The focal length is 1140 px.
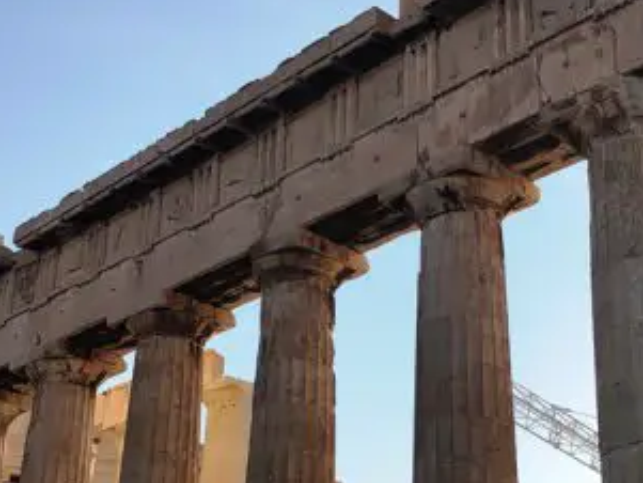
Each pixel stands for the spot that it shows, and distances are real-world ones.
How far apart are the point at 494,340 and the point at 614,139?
303cm

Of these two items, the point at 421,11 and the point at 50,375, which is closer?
the point at 421,11

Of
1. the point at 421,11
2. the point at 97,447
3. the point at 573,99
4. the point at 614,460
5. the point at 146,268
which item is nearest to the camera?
the point at 614,460

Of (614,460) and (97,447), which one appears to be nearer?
(614,460)

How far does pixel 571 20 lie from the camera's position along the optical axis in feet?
50.2

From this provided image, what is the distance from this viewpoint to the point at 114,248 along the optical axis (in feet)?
74.4

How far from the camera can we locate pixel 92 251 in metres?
23.3

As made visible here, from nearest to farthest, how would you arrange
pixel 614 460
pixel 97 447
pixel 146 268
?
pixel 614 460 → pixel 146 268 → pixel 97 447

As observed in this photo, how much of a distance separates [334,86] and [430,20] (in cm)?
227

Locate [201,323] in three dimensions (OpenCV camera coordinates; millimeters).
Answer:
(-2178, 1510, 20952)

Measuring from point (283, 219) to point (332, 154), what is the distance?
4.47 ft

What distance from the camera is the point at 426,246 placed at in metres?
15.9

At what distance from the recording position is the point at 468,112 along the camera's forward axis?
16168mm

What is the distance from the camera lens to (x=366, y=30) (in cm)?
1788

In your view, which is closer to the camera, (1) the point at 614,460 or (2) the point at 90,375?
(1) the point at 614,460

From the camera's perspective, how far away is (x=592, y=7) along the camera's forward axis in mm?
15098

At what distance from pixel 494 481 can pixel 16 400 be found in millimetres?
14449

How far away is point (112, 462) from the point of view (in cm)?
3443

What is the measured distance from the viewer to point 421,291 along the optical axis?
51.5ft

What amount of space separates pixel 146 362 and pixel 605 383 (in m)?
10.0

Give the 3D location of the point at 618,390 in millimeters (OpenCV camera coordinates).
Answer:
(3366, 1675, 12677)

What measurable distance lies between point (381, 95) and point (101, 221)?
7.87 metres

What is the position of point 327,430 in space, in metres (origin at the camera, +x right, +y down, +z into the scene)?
(0.10, 2.92, 17.47)
